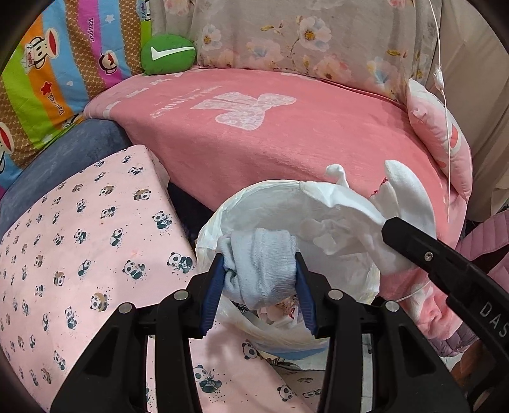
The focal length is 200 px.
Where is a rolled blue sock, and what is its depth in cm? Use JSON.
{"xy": [261, 267], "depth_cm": 11.0}
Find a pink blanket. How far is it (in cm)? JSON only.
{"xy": [286, 136], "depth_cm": 36.6}
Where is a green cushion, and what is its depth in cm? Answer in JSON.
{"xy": [168, 53], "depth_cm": 77.7}
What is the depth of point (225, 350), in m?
0.164
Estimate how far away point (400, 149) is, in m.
0.381
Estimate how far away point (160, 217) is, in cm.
27.2
